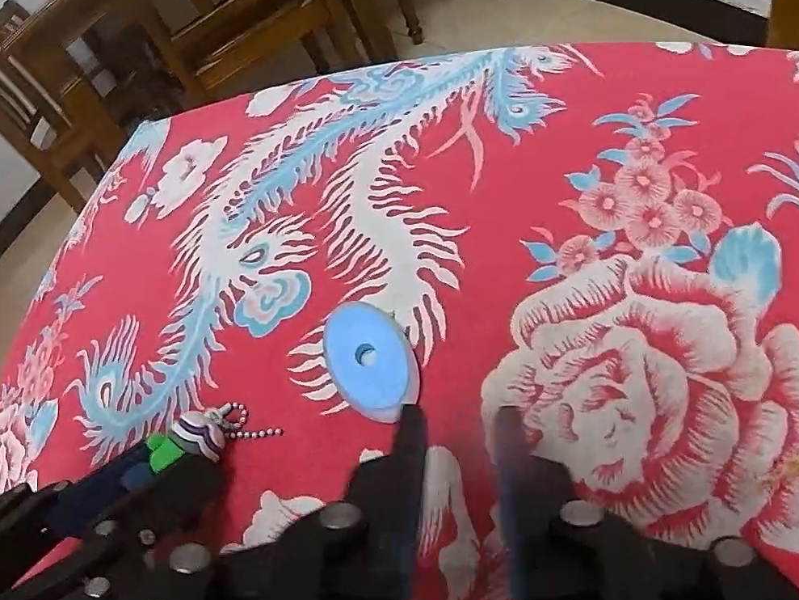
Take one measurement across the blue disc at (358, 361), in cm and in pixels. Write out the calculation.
Physical size ≈ 3.1 cm
Edges: (330, 374), (407, 340)
Size in the image = √((407 − 330)² + (374 − 340)²) = 84 px
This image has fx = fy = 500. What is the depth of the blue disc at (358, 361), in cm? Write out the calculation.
Distance = focal length × physical size ÷ size in the image = 500 × 3.1 ÷ 84 = 18.5 cm
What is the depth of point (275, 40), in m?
0.87
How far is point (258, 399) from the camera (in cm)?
17.7
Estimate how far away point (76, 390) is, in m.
0.21
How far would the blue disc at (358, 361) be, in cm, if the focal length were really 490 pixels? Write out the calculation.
Distance = focal length × physical size ÷ size in the image = 490 × 3.1 ÷ 84 = 18.1 cm
